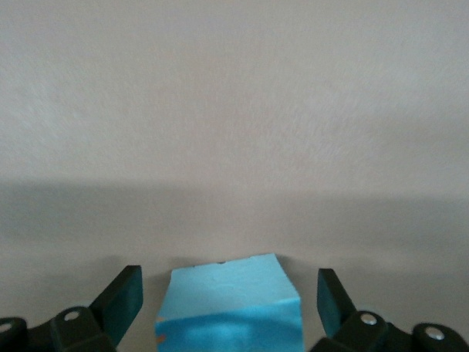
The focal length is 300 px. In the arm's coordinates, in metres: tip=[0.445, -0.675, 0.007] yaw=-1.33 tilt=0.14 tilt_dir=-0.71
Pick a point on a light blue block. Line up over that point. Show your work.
Light blue block: pixel (234, 306)
Where the gripper would land: (230, 283)
Offset right in the picture ≈ 0.000 m
Offset up in the picture ≈ 0.003 m
Picture right, in the arm's axes = (cos(yaw), sin(yaw)) = (cos(-1.33), sin(-1.33)) = (0.238, -0.971)
Picture up, in the arm's axes = (-sin(yaw), cos(yaw)) = (0.971, 0.238)
Move = offset right × picture right + offset up × picture up = 0.000 × (0.238, -0.971) + 0.003 × (0.971, 0.238) = (0.003, 0.001) m
Goal = tip + move = (0.445, -0.675) + (0.003, 0.001) = (0.448, -0.674) m
Distance to move = √(0.003² + 0.001²) = 0.003 m
Lined up before the move (within 0.02 m)? 0.003 < 0.02, so yes
